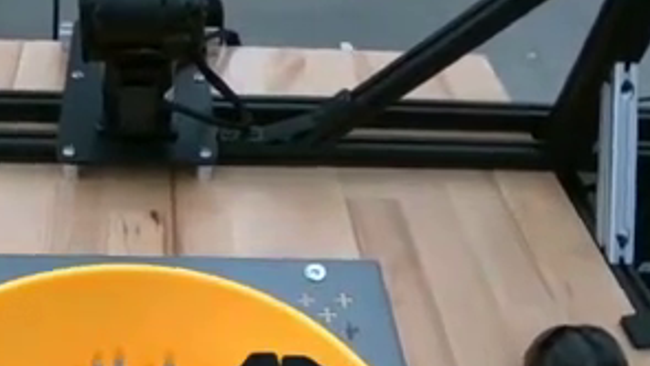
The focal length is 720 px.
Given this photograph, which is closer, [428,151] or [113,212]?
[113,212]

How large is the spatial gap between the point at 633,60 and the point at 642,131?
0.136 metres

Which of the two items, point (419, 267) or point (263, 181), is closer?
point (419, 267)

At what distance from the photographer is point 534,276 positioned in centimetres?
55.4

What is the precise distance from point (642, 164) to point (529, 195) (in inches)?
4.45

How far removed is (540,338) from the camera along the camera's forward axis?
18.33 inches

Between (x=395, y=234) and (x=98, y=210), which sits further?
(x=395, y=234)

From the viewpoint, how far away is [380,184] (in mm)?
606

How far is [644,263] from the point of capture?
29.46 inches

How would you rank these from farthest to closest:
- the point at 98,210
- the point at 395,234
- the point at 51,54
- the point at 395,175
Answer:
the point at 51,54 → the point at 395,175 → the point at 395,234 → the point at 98,210

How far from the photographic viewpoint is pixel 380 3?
8.846ft

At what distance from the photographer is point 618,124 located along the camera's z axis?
23.42 inches

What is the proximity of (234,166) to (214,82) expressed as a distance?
0.235 feet

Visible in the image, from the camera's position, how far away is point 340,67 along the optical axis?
733 mm

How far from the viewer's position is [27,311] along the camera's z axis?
0.187 metres

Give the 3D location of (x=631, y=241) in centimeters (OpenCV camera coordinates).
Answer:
(23.3, 4.7, 58.9)

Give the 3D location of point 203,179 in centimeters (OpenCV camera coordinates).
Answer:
(-9.8, -0.3, 56.9)

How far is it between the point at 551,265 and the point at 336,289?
31.6cm

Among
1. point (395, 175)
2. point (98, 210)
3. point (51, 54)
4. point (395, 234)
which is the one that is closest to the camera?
point (98, 210)

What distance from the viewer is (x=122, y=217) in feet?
1.715

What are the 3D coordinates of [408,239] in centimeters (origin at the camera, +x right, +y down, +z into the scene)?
(6.2, 4.4, 56.0)

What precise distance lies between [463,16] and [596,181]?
192 millimetres

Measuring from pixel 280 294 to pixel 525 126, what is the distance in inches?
17.38
